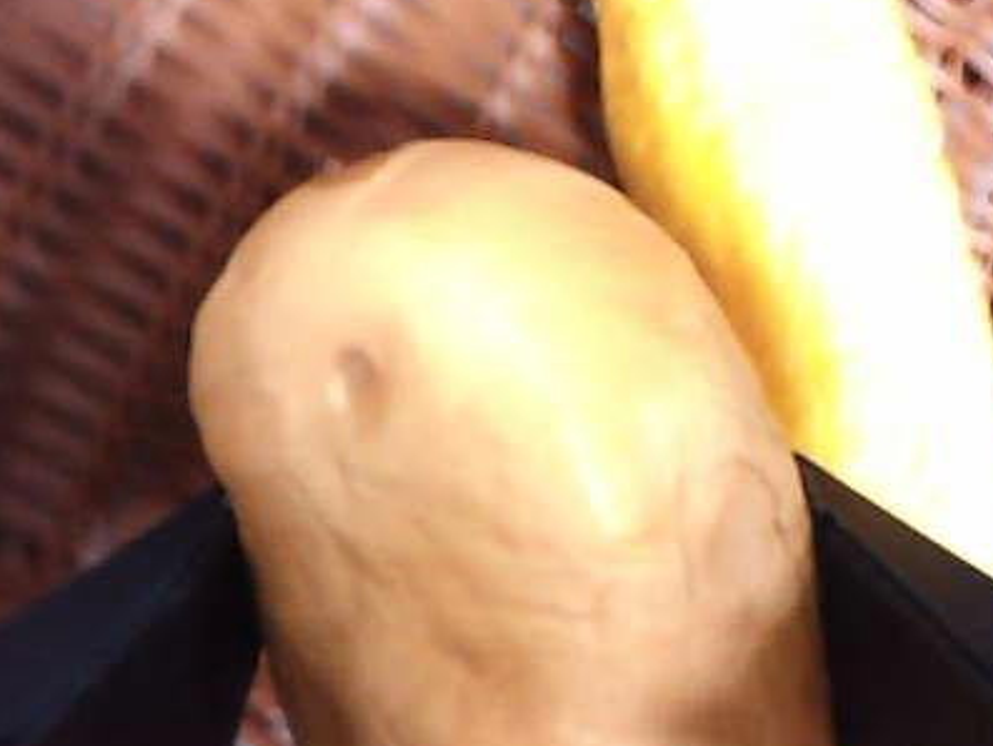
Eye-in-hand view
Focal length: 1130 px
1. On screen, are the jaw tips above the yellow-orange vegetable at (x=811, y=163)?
No.
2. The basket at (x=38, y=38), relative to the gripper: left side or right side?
Left.
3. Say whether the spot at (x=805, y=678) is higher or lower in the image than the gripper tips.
Lower.
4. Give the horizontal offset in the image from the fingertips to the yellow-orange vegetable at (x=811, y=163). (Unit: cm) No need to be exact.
Right: 4 centimetres.
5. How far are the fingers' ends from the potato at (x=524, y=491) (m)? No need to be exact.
0.04 metres.
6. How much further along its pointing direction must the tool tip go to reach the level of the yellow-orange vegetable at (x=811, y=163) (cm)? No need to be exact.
2 centimetres.
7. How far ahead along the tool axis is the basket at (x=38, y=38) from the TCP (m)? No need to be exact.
0.03 metres.
